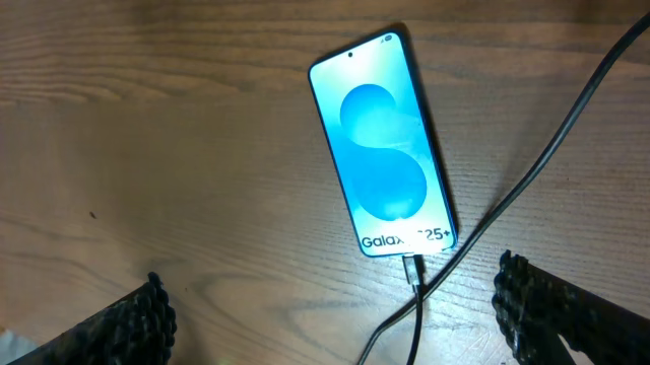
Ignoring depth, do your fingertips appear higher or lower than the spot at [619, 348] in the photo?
higher
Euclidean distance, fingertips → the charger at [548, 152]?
17.7 cm
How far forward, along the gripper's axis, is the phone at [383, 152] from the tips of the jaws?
15.2 cm
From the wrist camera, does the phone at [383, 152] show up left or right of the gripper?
right
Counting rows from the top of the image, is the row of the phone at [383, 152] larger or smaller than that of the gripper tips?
smaller
